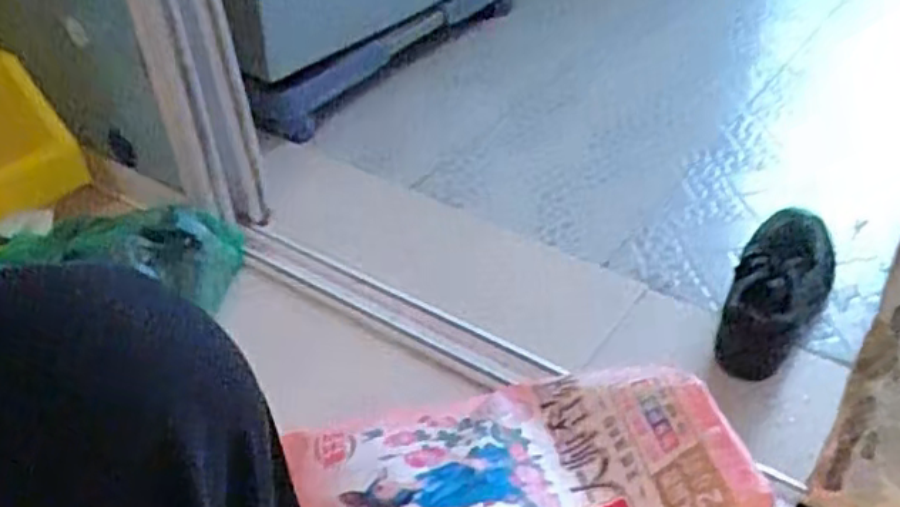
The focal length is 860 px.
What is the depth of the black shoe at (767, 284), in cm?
91.4
